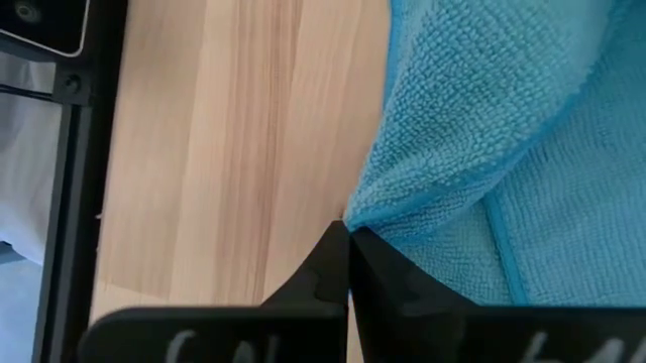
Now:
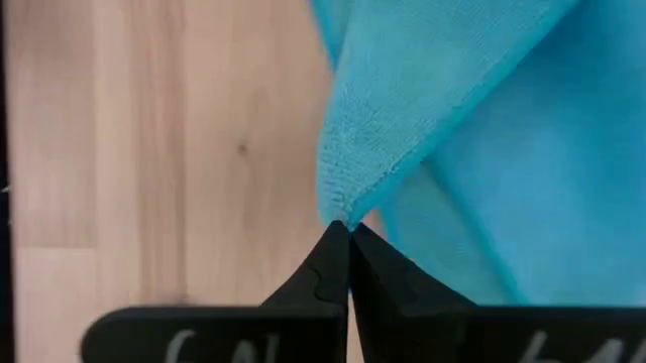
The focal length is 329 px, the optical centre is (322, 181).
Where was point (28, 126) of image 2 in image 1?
[125, 158]
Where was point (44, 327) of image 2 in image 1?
out of view
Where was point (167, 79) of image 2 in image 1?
[266, 124]
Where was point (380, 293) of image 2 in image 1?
on the gripper
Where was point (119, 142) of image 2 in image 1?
[206, 188]
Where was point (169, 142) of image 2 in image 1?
[258, 197]
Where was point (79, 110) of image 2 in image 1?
[172, 148]
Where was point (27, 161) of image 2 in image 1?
[119, 194]
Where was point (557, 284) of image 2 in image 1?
out of view
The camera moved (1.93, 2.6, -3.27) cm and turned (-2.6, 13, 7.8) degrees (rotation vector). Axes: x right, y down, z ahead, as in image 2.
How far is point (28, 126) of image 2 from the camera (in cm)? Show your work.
Same point in image 1: (125, 158)
Lens distortion: small
Corrected for the turn = (125, 158) rotated by (2.6, -13, -7.8) degrees = (2, 175)
Disparity in y = 175 - 126 = 49 px
Pixels from centre = 175 - 181 = -6 px
Depth = (focal length * move down - pixels from centre * move ahead) / disparity = (329 * 2.6 - (-6) * (-3.27)) / 49 = (855.4 - 19.62) / 49 = 835.78 / 49 = 17.1 cm
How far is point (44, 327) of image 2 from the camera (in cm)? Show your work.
Same point in image 1: out of view, so can't triangulate
Depth ~ 17.2 cm
